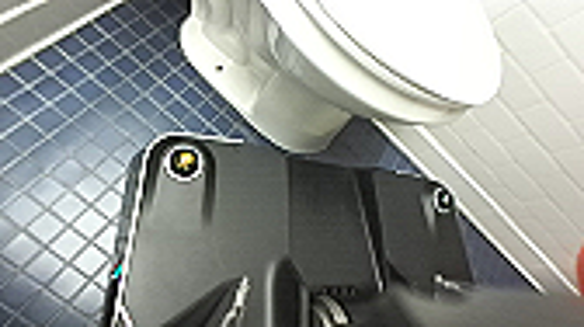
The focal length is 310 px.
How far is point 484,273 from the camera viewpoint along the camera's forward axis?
1.16m

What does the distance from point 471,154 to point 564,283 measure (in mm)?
677

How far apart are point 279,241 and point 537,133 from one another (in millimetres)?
799

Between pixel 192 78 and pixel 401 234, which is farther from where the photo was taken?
pixel 192 78

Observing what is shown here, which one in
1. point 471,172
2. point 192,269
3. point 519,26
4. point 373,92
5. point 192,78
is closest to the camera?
point 192,269

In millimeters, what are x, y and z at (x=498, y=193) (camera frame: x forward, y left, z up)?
(1071, -730, -72)

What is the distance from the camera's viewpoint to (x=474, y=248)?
1.17 m

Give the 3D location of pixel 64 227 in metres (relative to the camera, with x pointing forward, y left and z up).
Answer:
(0.626, 0.450, -0.112)

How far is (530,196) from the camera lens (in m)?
1.01

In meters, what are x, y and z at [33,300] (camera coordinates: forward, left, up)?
(0.571, 0.468, -0.237)

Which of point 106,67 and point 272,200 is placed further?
point 106,67

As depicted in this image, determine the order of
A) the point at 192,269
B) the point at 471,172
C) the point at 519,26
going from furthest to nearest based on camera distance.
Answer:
the point at 471,172 > the point at 519,26 > the point at 192,269

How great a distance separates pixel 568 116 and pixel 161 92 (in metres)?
1.01

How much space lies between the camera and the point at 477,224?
4.006 ft

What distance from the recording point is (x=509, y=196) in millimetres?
1058

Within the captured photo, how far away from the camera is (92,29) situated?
2.532ft

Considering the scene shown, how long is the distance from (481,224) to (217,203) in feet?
3.82

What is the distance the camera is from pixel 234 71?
86.8 cm

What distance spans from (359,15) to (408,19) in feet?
0.32

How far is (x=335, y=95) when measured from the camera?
55.0 centimetres

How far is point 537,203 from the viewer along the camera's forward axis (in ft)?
3.32

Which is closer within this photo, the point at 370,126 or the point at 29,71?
the point at 29,71

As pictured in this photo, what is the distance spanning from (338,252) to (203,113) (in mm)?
510
